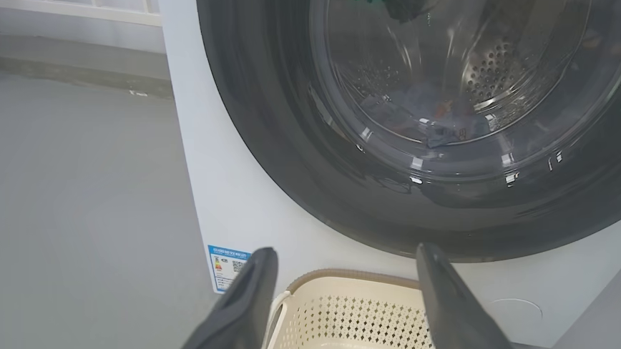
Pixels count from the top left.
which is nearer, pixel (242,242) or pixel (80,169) Pixel (242,242).
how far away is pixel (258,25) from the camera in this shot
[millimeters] 317 millimeters.
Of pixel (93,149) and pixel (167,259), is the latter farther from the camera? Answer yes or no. No.
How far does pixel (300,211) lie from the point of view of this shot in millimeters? 436 millimeters.
